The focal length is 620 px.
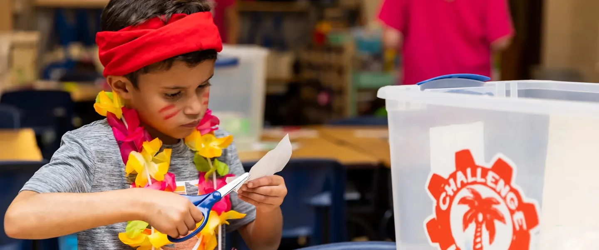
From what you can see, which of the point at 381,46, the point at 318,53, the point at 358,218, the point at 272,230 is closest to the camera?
the point at 272,230

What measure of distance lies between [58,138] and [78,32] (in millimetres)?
3359

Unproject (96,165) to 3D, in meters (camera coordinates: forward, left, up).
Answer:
(0.96, 0.31, -0.06)

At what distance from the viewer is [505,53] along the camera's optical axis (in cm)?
625

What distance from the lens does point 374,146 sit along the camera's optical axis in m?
2.34

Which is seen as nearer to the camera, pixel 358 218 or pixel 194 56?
pixel 194 56

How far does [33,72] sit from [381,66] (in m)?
2.63

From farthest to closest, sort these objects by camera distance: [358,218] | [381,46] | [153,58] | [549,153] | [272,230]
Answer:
[381,46] → [358,218] → [272,230] → [153,58] → [549,153]

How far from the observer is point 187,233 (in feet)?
2.55

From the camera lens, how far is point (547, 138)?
0.64 metres

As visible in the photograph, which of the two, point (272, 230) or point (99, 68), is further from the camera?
point (99, 68)

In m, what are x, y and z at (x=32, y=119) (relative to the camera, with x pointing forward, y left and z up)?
(3.46, 1.48, 0.03)

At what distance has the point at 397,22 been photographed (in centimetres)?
257

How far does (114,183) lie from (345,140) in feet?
5.26

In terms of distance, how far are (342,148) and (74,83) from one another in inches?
107

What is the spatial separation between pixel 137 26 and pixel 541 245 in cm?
63

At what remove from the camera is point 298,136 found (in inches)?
103

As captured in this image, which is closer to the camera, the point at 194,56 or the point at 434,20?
the point at 194,56

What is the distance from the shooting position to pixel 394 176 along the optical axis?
806 mm

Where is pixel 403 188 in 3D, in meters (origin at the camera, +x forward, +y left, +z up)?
(0.79, -0.13, -0.08)

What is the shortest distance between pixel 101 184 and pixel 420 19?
1821 mm

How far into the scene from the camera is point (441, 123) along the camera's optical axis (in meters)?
0.73

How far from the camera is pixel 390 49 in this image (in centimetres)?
475
